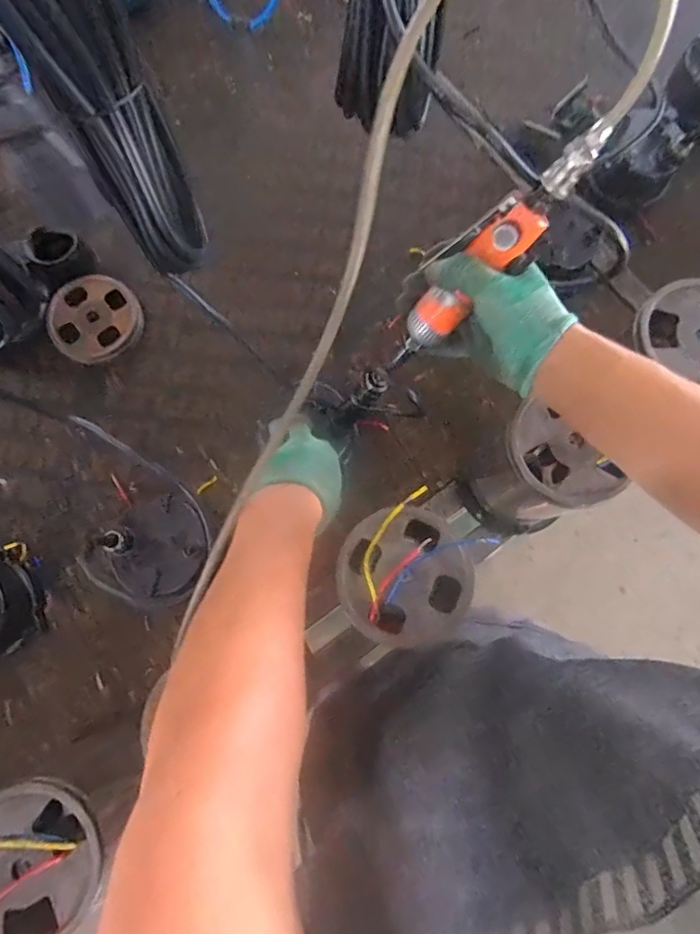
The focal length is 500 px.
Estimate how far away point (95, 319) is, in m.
0.669
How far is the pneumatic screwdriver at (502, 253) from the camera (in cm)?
41.2
